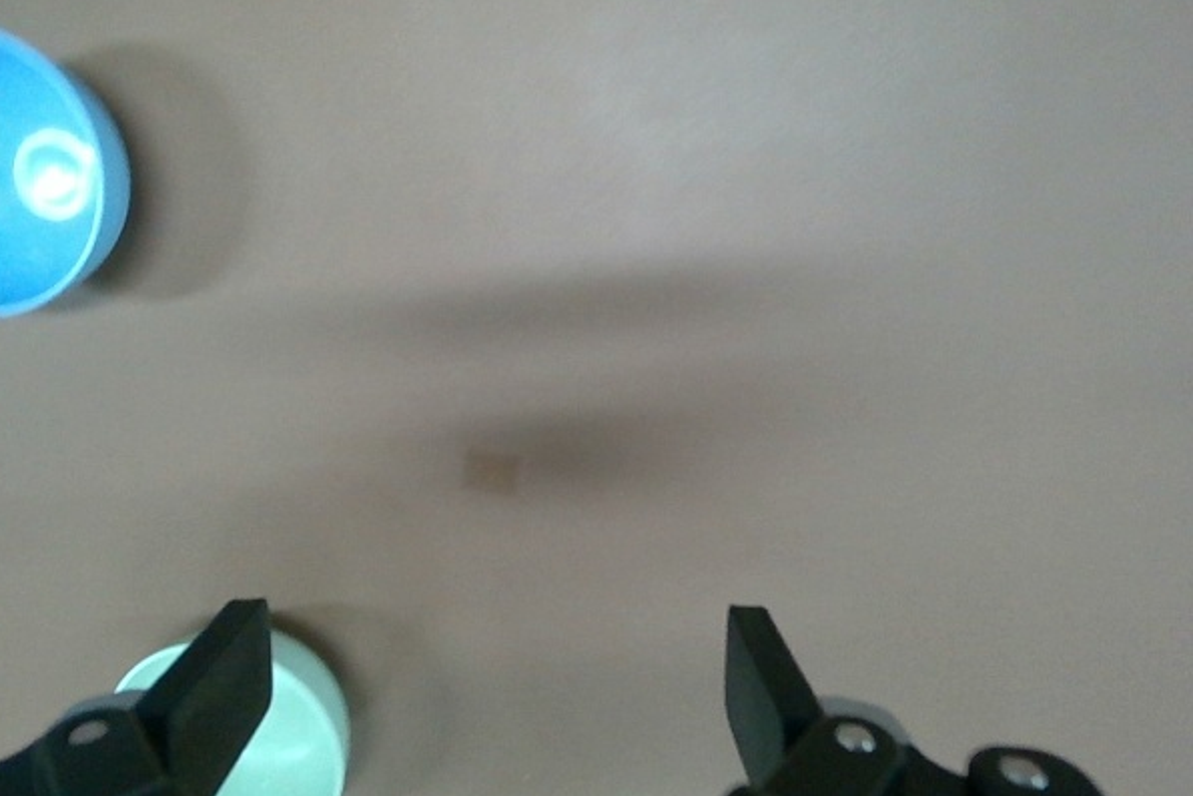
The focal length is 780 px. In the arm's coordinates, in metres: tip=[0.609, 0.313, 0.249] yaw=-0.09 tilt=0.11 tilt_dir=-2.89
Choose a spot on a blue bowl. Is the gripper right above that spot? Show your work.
Blue bowl: pixel (19, 163)
Where the gripper would land: (582, 377)
Gap right in the image ≈ -0.294 m
Gap up in the image ≈ 0.116 m
Image right, in the arm's axes = (cos(yaw), sin(yaw)) = (cos(-0.09), sin(-0.09)) = (0.996, -0.090)
Image up, in the arm's axes = (-sin(yaw), cos(yaw)) = (0.090, 0.996)
Move = gap right × image right + gap up × image up = -0.294 × (0.996, -0.090) + 0.116 × (0.090, 0.996) = (-0.282, 0.142) m
New position = tip + move = (0.609, 0.313) + (-0.282, 0.142) = (0.327, 0.455) m
Distance to move = √((-0.282)² + 0.142²) = 0.316 m
Lined up (within 0.02 m)? 0.316 ≥ 0.02, so no
